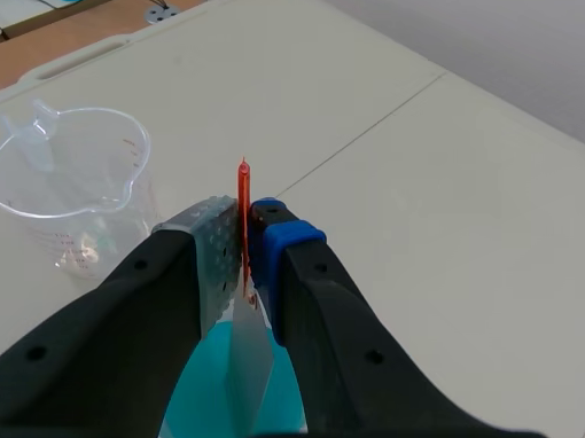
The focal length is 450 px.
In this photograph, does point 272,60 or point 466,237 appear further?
point 272,60

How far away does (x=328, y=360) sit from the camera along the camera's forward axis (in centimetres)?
7.0

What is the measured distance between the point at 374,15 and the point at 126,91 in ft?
1.365

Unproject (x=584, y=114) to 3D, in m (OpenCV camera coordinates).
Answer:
(0.356, -0.128, 0.541)

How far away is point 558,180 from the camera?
39.8cm

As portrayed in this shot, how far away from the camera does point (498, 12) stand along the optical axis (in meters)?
0.541

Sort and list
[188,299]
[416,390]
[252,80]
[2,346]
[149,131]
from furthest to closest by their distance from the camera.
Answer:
[252,80], [149,131], [2,346], [188,299], [416,390]

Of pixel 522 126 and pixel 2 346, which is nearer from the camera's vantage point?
pixel 2 346

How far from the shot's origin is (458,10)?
57.7cm

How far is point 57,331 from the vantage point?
0.068 metres

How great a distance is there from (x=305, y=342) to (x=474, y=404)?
9.75 inches

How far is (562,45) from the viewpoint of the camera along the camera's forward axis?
0.513 meters

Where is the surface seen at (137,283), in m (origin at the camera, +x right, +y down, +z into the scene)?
(-0.028, 0.012, 0.082)

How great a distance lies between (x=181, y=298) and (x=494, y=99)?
17.81 inches

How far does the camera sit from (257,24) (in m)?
0.511

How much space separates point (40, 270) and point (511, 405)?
0.330 meters

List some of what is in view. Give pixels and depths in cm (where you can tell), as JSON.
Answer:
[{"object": "thin orange handle", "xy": [244, 209], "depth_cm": 12.6}, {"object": "clear beaker", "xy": [70, 184]}, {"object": "blue solution", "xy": [215, 400], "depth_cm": 24.4}]

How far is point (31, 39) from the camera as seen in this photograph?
827 millimetres
